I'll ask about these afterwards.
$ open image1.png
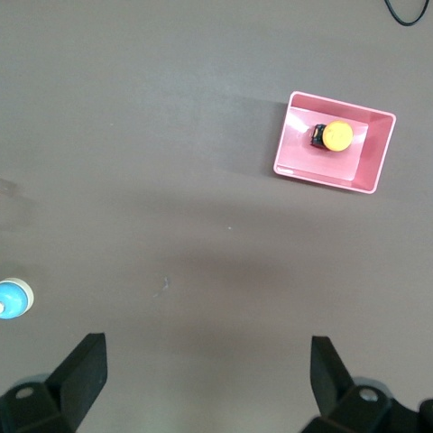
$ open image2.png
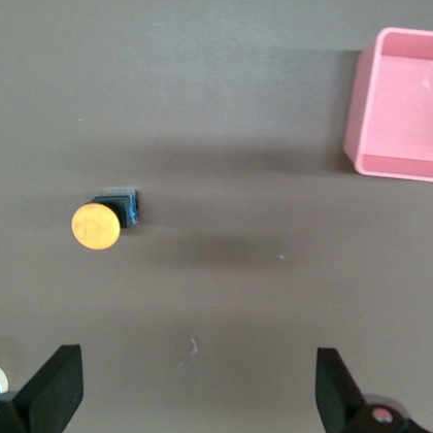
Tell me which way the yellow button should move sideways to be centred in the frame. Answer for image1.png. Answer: left
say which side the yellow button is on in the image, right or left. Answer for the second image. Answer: left
